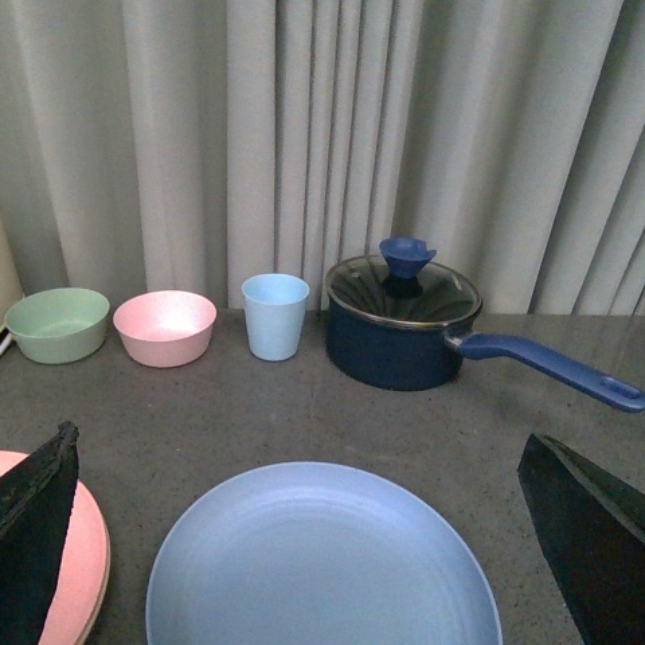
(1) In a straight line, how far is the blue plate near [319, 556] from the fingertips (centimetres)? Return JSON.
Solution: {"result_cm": 32.6}
